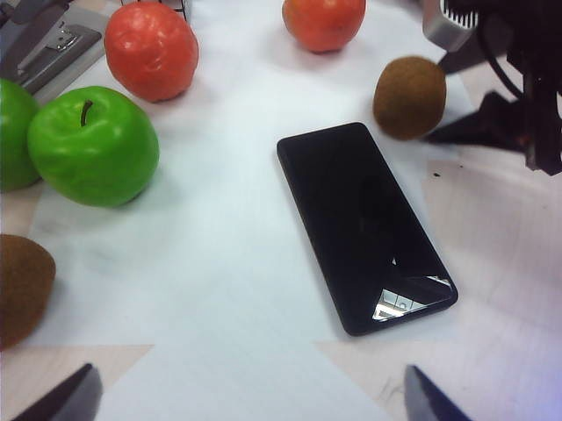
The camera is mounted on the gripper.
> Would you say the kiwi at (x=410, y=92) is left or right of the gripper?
right
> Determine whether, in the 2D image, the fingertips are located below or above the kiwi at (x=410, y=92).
below
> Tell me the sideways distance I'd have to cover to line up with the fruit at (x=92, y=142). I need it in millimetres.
left: 114 mm
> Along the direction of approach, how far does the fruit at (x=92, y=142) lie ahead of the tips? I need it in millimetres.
173 mm
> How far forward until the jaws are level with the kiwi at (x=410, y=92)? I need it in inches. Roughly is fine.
10 in
